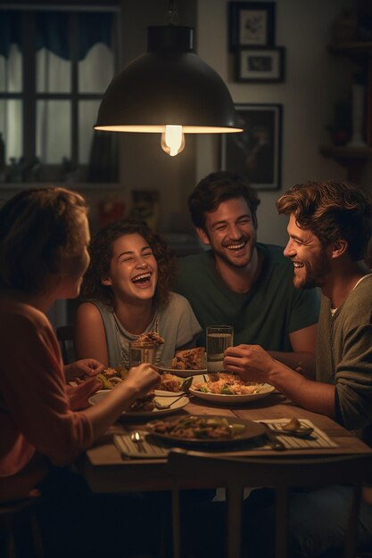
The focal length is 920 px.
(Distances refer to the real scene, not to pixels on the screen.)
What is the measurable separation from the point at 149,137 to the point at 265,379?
3.90m

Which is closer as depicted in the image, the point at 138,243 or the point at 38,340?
the point at 38,340

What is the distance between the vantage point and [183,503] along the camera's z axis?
111 inches

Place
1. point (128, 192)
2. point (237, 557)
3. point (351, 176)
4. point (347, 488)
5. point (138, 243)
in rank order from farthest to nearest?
point (128, 192)
point (351, 176)
point (138, 243)
point (347, 488)
point (237, 557)

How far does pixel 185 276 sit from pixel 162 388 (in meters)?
0.79

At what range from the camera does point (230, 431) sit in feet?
6.29

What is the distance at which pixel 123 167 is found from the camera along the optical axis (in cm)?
599

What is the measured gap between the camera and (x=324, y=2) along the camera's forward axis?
4.78m

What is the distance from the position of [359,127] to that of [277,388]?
2.66m

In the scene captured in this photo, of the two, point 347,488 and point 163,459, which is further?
point 347,488

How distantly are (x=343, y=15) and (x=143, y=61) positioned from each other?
271 centimetres

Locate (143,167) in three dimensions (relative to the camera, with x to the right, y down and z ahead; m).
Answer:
(-0.28, -0.73, 5.99)

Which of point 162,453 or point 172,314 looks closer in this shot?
point 162,453

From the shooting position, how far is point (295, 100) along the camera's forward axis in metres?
4.86

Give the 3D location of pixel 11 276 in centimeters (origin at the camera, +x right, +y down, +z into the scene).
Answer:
(-36, 0, 191)

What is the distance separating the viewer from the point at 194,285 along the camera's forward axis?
3105mm

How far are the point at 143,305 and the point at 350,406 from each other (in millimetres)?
942

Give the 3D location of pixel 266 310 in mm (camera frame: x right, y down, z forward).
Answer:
(263, 104, 3018)

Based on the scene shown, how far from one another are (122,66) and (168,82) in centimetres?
383

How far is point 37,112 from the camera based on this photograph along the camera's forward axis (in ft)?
19.8

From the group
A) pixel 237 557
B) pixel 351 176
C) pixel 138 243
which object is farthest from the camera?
pixel 351 176

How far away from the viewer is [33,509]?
1.98 m

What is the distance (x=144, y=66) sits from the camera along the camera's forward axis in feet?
7.45
